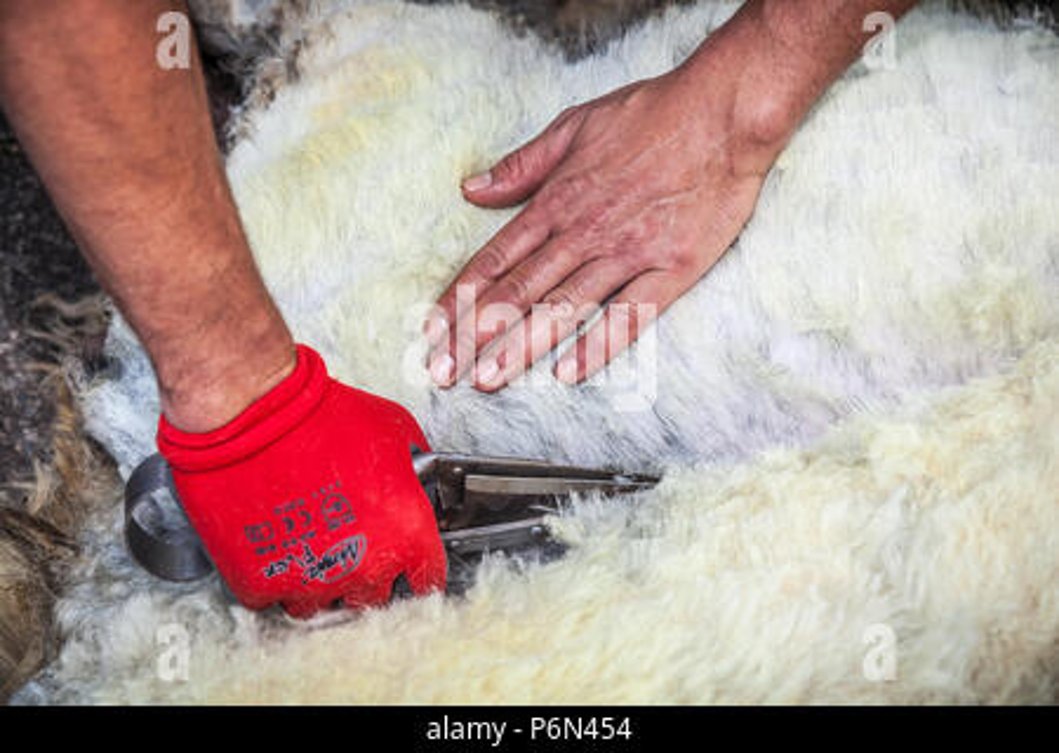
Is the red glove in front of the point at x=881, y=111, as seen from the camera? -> Yes.
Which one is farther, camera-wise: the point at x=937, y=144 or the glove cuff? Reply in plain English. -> That's the point at x=937, y=144.
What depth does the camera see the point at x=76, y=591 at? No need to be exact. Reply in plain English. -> Around 64 cm.
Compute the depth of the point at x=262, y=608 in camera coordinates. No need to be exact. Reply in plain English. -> 59 cm from the camera.
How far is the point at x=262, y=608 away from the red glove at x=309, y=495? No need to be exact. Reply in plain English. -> Best guess: 6 cm.
